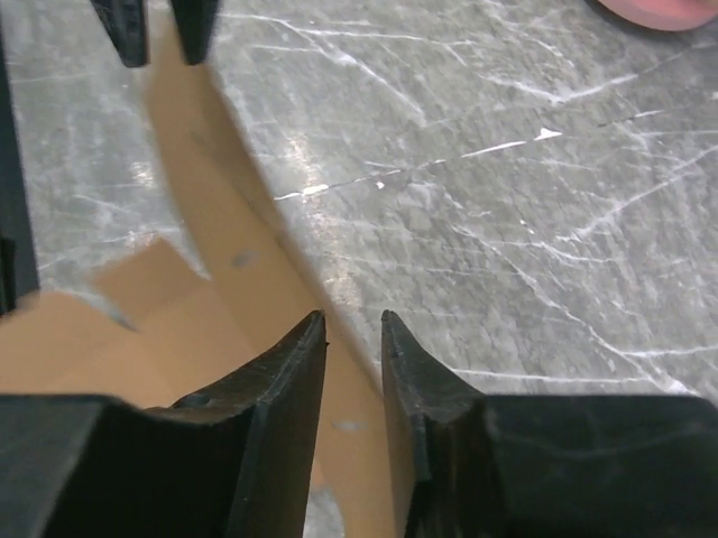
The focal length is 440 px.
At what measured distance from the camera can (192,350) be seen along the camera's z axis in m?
0.303

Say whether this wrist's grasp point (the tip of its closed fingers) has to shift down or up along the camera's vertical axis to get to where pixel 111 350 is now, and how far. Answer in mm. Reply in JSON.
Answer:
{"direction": "down", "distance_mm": 38}

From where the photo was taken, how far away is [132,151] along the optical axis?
0.335 metres

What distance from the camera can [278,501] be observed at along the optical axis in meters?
0.087

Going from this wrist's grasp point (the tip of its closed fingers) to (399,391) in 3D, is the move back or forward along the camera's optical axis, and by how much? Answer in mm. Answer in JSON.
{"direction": "back", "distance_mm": 58}

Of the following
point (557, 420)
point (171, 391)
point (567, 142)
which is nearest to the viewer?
point (557, 420)

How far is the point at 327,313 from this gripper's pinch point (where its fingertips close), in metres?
0.176

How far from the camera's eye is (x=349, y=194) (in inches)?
13.75

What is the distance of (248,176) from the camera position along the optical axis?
342 mm

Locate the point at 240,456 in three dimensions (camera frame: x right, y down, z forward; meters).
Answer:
(-0.018, 0.027, 0.063)

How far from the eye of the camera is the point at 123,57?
0.134m

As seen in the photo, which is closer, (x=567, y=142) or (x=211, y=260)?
(x=211, y=260)

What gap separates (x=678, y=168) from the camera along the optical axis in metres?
0.399

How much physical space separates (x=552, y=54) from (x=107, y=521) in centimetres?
47.9

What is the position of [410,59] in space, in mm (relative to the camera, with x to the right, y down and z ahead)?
(38, -184, 390)

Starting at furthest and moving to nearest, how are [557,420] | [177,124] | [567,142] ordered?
[567,142]
[177,124]
[557,420]

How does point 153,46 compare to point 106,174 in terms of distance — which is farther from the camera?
point 153,46

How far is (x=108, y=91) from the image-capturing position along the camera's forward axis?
1.132 feet

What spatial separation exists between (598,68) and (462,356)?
30.9cm

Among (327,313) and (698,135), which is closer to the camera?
(327,313)

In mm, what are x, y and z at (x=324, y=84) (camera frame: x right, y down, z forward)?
(-36, -154, 372)

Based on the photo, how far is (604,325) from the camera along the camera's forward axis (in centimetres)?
35.0

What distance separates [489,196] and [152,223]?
0.264m

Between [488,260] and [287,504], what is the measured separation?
0.284 m

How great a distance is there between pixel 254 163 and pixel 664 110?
0.383 meters

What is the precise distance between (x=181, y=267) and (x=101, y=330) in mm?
67

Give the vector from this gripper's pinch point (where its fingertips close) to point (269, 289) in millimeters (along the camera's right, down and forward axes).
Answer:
(-66, -2, 172)
